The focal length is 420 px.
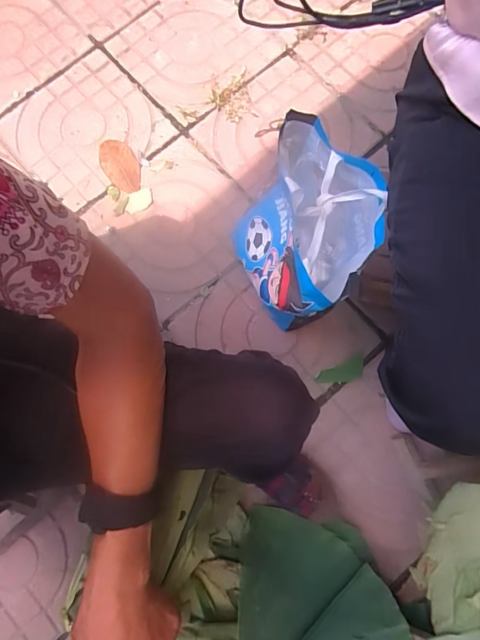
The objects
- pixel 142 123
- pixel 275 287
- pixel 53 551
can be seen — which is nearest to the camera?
pixel 275 287

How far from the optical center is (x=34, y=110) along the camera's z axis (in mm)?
897

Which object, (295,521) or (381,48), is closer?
(295,521)

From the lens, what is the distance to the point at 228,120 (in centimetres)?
90.2

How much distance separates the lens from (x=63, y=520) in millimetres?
743

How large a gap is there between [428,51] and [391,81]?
0.517 metres

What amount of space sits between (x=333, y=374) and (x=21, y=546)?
636 millimetres

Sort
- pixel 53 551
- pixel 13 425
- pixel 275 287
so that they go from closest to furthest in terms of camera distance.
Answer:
1. pixel 13 425
2. pixel 275 287
3. pixel 53 551

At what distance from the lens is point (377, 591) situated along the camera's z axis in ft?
2.205

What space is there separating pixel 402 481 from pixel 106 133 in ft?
2.928

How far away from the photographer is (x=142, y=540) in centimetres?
32.4

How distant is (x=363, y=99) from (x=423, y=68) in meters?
0.481

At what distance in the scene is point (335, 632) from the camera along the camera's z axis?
0.641 m

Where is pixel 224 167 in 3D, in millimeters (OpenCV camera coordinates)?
(-33, -318, 874)

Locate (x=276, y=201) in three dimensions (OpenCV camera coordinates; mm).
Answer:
(58, -192, 674)

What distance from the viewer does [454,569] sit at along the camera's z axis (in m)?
0.472

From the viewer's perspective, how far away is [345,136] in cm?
92.9

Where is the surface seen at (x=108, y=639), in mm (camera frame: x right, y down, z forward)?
(-98, 238, 312)

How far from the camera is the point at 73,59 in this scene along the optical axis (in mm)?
916

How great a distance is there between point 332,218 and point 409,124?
229 millimetres

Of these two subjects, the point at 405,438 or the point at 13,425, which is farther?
the point at 405,438

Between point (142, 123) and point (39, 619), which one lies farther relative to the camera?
point (142, 123)

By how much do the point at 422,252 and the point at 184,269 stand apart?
0.488 metres
